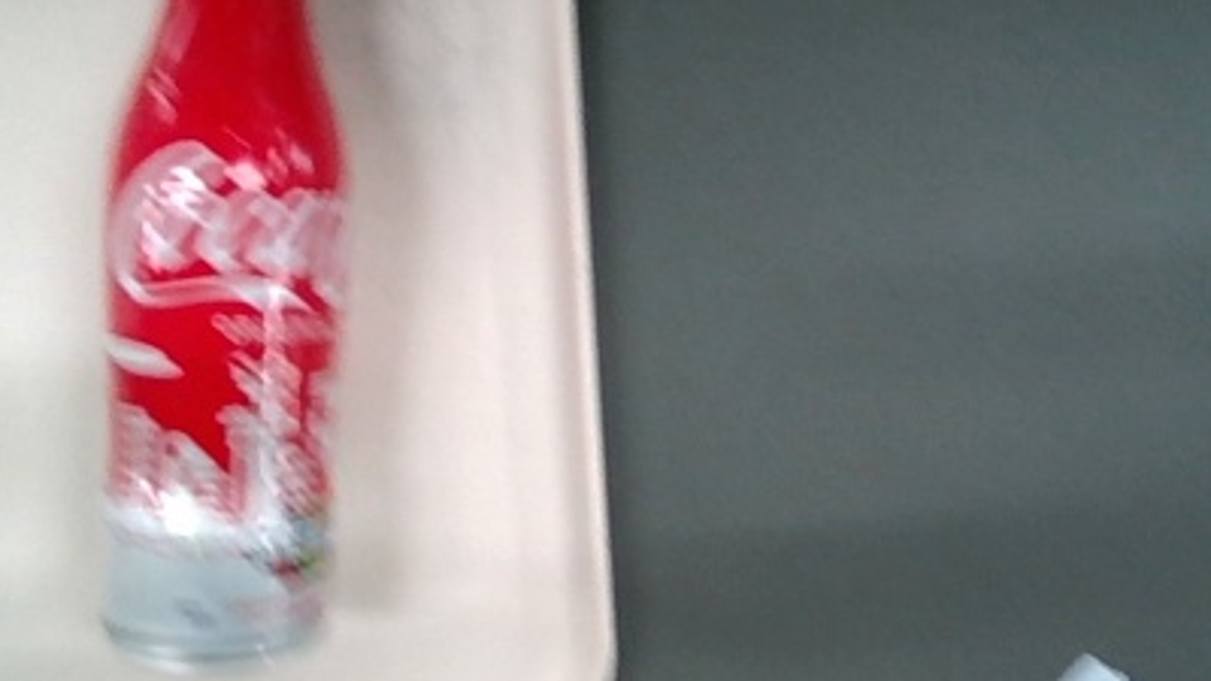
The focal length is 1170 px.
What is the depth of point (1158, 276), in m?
0.321
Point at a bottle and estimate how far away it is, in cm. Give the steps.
Pixel: (228, 186)
Edges: (107, 233), (340, 233)
Size in the image = 340 - 107 = 233 px
Actual size: about 5.0 cm
Distance = focal length * actual size / size in the image = 1170 * 5.0 / 233 = 25.1 cm
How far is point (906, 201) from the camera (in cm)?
31.1
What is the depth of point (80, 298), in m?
0.292
